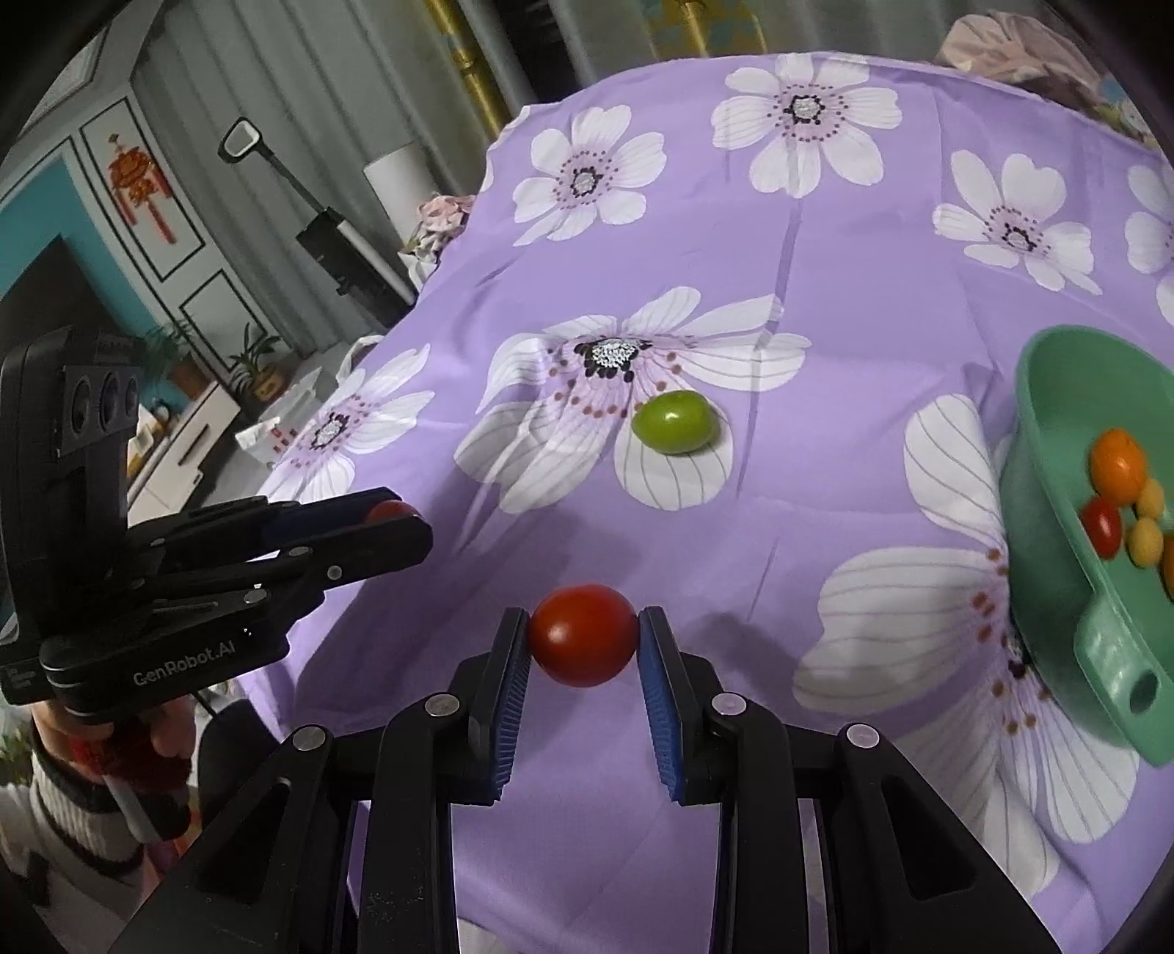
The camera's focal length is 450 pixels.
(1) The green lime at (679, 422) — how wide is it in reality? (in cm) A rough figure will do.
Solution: 4 cm wide.
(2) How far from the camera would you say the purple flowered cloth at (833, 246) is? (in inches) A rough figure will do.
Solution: It's 13 in away.
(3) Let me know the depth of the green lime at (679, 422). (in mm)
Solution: Looks like 229 mm.
